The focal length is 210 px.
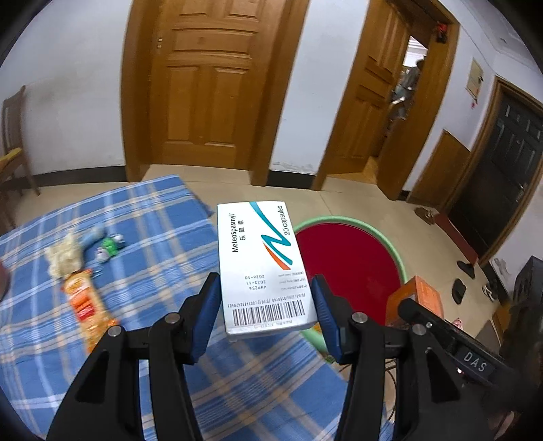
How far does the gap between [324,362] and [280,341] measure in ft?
0.176

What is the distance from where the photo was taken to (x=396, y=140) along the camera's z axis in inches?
65.50

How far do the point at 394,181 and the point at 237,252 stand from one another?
206.0cm

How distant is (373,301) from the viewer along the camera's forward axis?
0.364 meters

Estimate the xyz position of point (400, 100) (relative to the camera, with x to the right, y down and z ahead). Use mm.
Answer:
(1927, -1828, 2207)

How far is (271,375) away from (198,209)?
255mm

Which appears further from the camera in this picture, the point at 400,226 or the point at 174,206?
the point at 400,226

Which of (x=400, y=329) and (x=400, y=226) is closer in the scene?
(x=400, y=329)

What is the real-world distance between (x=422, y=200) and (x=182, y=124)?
2429mm

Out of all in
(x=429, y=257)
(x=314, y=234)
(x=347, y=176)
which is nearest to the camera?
(x=314, y=234)

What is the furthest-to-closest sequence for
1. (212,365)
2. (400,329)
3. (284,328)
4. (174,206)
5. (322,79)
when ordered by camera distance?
(322,79), (174,206), (212,365), (284,328), (400,329)

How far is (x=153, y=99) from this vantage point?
3.483 ft

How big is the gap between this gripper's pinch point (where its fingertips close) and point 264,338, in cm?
9.9

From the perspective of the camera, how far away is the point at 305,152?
132.0 cm

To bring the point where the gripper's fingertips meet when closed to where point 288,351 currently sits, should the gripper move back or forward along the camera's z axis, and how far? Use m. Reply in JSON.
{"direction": "forward", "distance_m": 0.051}

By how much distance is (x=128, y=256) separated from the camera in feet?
0.721

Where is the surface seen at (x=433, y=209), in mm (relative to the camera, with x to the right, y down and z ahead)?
(1976, -183, 1932)

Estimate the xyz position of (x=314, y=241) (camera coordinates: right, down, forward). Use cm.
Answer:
(8.8, 3.3, 39.7)

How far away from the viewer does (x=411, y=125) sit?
140.8cm

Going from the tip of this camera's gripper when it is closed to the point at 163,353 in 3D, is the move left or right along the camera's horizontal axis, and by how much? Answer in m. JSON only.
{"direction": "left", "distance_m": 0.035}

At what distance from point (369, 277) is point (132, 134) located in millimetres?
1369

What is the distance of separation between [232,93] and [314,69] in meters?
0.544

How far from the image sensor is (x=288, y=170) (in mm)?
1407

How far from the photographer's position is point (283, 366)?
16.9 centimetres

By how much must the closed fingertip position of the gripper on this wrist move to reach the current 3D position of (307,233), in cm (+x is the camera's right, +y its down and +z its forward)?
(7.0, -1.9, 24.4)

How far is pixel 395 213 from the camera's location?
160.6 centimetres

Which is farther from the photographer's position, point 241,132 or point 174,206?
point 241,132
